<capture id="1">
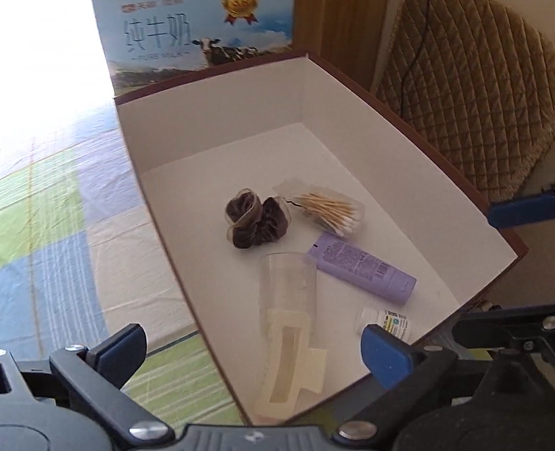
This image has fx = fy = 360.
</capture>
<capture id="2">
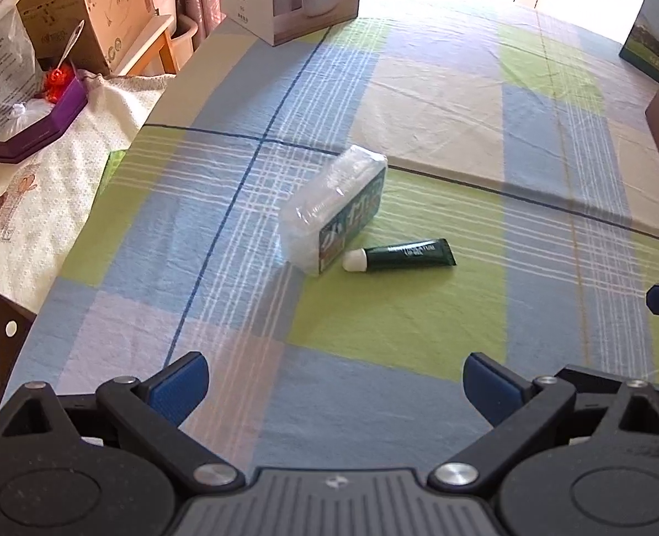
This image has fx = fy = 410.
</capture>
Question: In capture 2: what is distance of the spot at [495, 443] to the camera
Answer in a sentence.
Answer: From where the picture was taken, the spot at [495, 443] is about 68 millimeters away.

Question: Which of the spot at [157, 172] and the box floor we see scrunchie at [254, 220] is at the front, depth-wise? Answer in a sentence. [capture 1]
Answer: Between the spot at [157, 172] and the box floor we see scrunchie at [254, 220], the one that comes first in depth is the box floor we see scrunchie at [254, 220].

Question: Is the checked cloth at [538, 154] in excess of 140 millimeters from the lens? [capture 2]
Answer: Yep

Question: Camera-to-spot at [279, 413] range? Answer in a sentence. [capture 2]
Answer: In camera coordinates, the spot at [279, 413] has a depth of 235 millimeters.

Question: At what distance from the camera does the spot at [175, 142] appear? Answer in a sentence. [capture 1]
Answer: In camera coordinates, the spot at [175, 142] has a depth of 407 millimeters.

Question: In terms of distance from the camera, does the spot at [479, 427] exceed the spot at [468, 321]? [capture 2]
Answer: Nope

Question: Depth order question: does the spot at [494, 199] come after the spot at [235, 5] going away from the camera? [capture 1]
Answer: Yep

